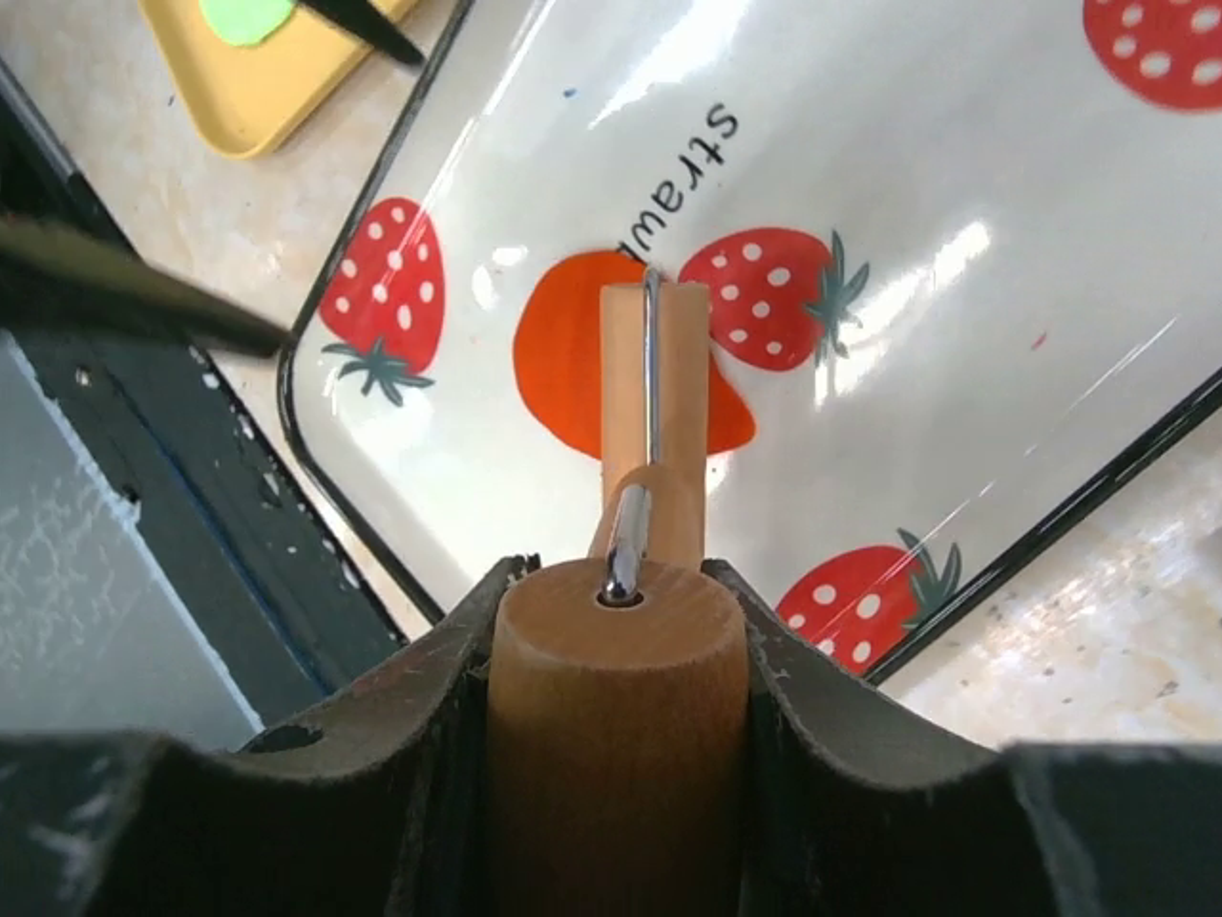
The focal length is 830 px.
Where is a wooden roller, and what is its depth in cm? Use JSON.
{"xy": [615, 667], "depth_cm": 9.0}
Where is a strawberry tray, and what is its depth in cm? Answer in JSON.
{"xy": [1026, 214], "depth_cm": 23.6}
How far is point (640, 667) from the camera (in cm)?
9.0
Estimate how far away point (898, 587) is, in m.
0.273
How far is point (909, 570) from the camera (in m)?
0.270
